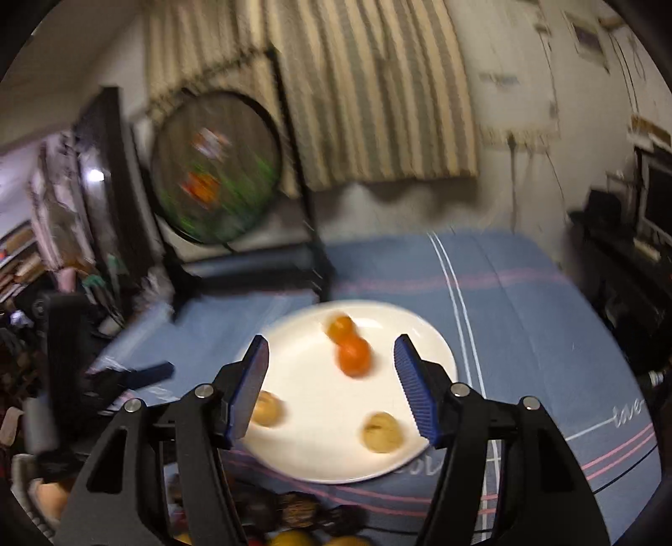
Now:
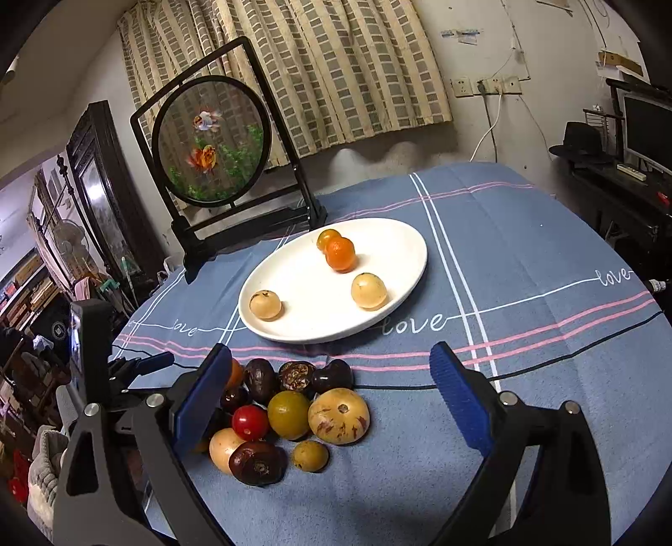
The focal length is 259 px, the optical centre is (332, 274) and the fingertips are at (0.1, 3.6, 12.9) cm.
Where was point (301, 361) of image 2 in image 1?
[305, 494]
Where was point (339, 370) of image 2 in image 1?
[346, 517]
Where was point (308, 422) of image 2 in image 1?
out of view
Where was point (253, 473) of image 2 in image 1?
out of view
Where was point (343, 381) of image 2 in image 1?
[350, 527]
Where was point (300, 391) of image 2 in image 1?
[303, 528]
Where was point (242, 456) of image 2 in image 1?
out of view
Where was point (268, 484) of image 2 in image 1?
out of view
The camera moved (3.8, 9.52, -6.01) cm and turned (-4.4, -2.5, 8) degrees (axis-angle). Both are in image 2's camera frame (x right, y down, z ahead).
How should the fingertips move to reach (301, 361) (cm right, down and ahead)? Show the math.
Match in image 1: (305, 494)
Lens distortion: too large to triangulate
Estimated depth ≈ 23.4 cm
Right of the camera ≈ -3.0 cm
Down from the camera ≈ 8.3 cm
Offset = (right, down, depth) − fingertips = (-3.0, 8.3, 23.4) − (0.1, 3.6, 12.9) = (-3.1, 4.7, 10.5) cm
Between the fingers? no
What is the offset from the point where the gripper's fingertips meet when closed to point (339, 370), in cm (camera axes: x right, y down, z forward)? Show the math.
Match in image 1: (346, 517)
Lens distortion: too large to triangulate
Estimated depth ≈ 20.4 cm
Right of the camera ≈ 0.6 cm
Down from the camera ≈ 8.0 cm
Offset = (right, down, depth) − fingertips = (0.6, 8.0, 20.4) − (0.1, 3.6, 12.9) = (0.5, 4.4, 7.5) cm
Between the fingers? no
